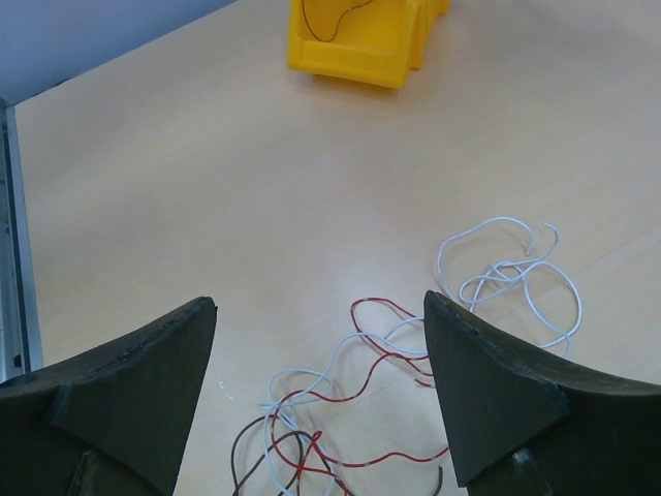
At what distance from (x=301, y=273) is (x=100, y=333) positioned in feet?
0.541

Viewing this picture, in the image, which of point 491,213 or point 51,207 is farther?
point 51,207

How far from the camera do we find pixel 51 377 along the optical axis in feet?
0.250

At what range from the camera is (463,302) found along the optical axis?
0.932ft

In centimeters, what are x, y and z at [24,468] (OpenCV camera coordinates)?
(-4.6, 3.3, 6.0)

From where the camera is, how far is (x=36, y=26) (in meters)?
0.490

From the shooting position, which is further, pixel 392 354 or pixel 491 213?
pixel 491 213

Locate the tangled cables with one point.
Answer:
(310, 439)

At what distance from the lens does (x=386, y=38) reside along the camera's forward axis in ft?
1.407

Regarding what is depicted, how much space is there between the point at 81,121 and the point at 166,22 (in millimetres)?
196

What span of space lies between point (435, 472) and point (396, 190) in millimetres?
206

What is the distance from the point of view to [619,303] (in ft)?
0.871

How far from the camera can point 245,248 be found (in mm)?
334

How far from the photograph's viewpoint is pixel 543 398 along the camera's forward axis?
2.56 inches

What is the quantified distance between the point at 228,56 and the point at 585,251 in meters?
0.413

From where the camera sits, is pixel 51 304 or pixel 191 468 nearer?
pixel 191 468

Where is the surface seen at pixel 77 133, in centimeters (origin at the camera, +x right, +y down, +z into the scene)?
(-27.9, -12.8, 44.3)

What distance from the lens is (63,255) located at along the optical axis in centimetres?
36.2
